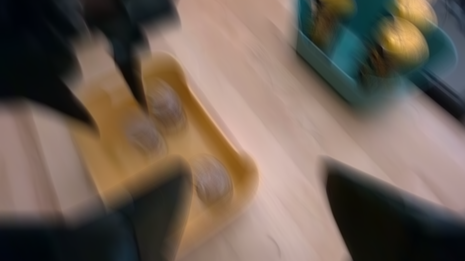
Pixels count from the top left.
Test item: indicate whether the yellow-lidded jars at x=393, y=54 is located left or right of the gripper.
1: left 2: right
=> 2
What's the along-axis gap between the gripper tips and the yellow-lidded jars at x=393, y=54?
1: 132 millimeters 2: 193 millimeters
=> 2
